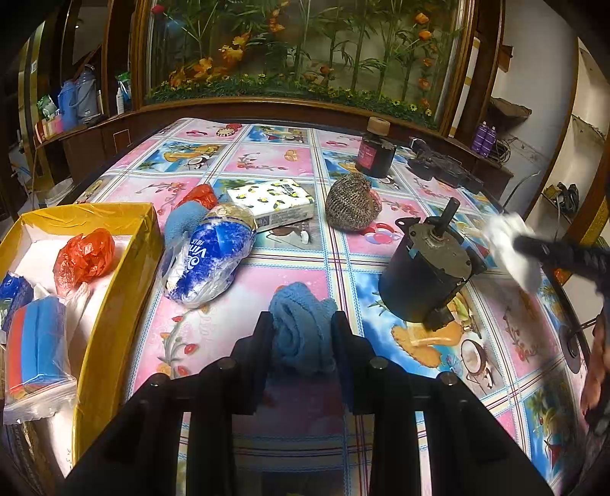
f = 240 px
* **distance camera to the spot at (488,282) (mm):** 210
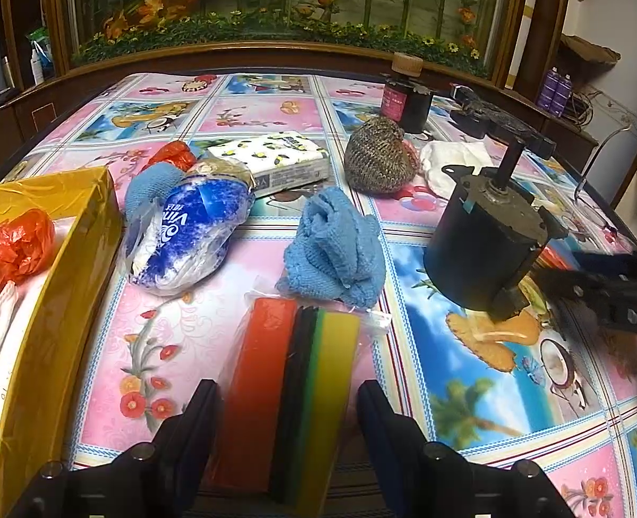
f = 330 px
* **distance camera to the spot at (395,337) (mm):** 151
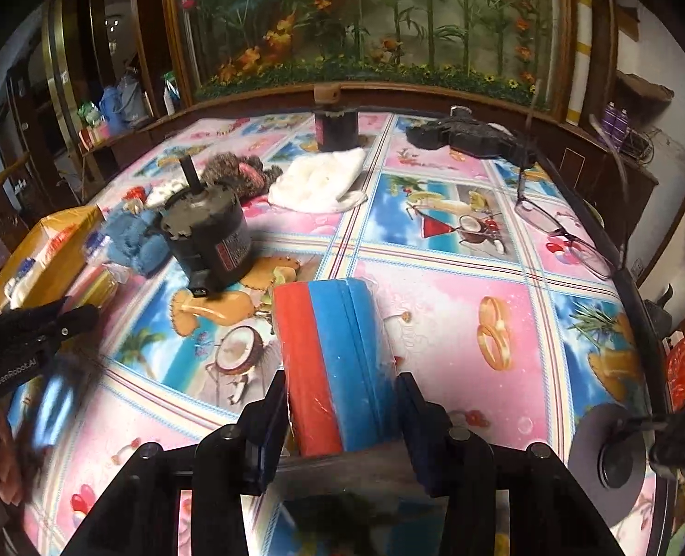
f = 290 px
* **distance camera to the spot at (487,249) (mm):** 207
